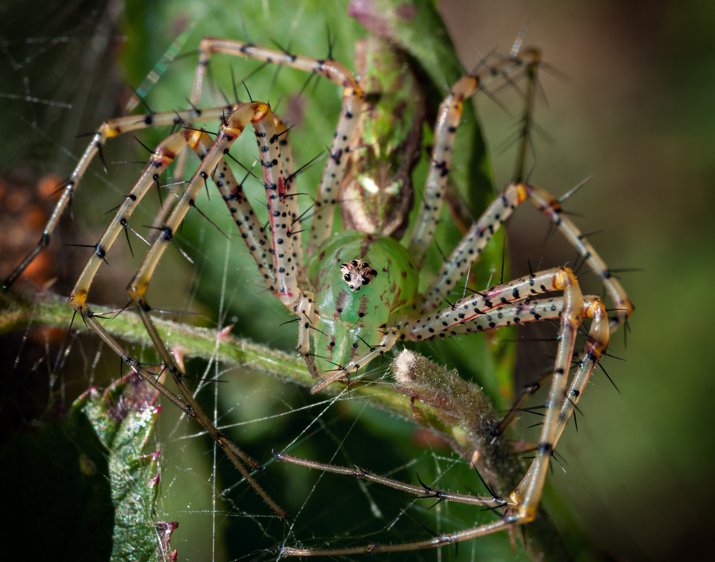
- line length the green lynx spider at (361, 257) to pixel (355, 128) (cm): 1.0
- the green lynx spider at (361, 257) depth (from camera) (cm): 3.4
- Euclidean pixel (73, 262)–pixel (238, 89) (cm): 1.6
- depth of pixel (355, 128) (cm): 3.9
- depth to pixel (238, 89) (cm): 4.2
